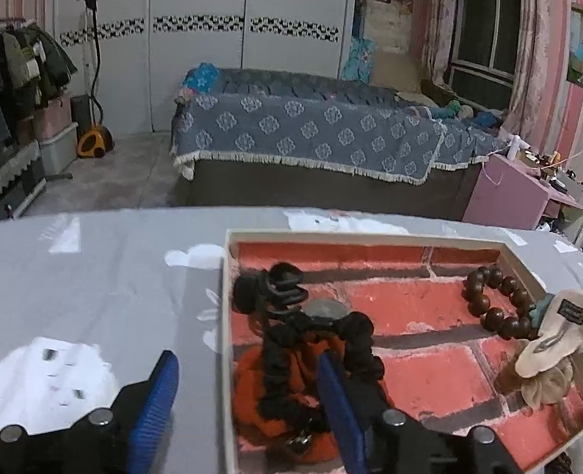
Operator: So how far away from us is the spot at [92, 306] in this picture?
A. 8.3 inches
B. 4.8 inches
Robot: A
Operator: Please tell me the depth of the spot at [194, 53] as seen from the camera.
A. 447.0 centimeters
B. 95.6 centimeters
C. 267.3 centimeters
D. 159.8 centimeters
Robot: C
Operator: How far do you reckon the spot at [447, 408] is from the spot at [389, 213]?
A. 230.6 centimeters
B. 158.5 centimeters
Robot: B
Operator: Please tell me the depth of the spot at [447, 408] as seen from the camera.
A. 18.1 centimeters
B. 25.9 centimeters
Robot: A
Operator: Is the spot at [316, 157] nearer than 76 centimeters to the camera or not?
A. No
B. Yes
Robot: A
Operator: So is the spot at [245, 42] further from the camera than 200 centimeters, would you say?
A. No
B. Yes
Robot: B
